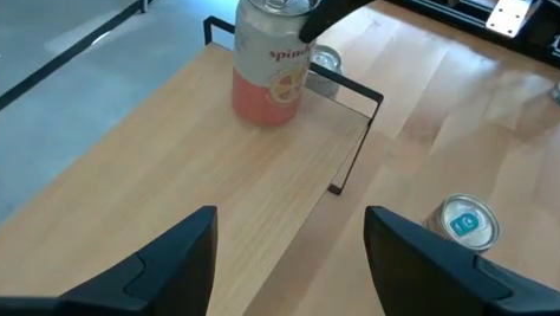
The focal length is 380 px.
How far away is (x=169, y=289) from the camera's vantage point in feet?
0.21

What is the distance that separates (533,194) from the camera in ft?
1.73

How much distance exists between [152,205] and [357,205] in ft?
0.90

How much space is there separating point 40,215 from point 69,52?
1.76 meters

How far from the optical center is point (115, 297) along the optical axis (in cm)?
5.6

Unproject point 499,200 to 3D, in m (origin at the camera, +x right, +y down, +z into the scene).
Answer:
(0.286, 0.056, 0.518)

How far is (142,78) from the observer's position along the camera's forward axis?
1696mm

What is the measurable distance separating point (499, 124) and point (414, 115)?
0.421ft

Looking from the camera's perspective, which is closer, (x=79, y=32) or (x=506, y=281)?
(x=506, y=281)

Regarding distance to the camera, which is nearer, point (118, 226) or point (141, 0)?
point (118, 226)

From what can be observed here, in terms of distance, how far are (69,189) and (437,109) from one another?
1.707ft

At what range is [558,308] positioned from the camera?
0.166ft

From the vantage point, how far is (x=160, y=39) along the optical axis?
1865 mm

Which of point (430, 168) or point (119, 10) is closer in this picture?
point (430, 168)

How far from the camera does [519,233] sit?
0.49 meters

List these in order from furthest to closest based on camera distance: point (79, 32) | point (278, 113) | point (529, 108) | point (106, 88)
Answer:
point (79, 32) > point (106, 88) > point (529, 108) > point (278, 113)

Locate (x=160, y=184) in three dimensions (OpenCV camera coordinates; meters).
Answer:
(-0.102, 0.022, 0.319)

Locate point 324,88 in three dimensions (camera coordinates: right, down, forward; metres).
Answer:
(0.045, -0.072, 0.396)

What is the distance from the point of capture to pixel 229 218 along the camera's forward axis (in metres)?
0.31

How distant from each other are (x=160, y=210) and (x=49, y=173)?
51.32 inches

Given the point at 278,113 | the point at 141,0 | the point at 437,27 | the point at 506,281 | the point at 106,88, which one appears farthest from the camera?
the point at 141,0

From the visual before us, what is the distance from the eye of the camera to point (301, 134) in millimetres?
362

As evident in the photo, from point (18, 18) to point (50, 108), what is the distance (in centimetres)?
72.7
